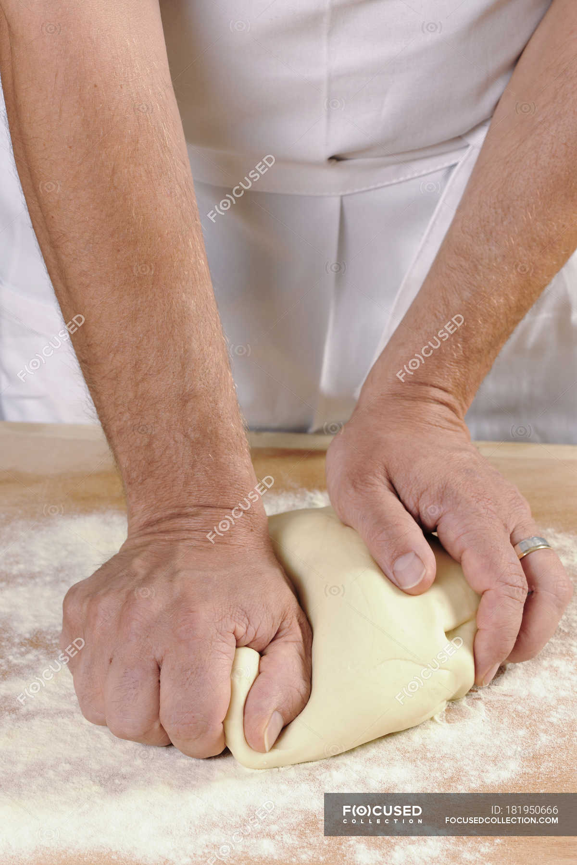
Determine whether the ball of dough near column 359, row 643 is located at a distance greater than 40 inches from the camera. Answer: No
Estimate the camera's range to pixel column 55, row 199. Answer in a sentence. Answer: Looking through the camera, pixel column 55, row 199 is about 22.3 inches away.
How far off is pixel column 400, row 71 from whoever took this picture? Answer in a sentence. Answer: The camera is separated from pixel column 400, row 71 by 28.0 inches.
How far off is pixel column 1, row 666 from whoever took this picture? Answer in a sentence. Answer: Pixel column 1, row 666 appears at a camera distance of 22.6 inches.
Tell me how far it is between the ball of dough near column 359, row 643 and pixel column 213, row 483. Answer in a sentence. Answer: The ball of dough near column 359, row 643 and pixel column 213, row 483 sit about 4.3 inches from each other.
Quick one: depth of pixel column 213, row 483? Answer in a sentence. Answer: The camera is separated from pixel column 213, row 483 by 22.1 inches.
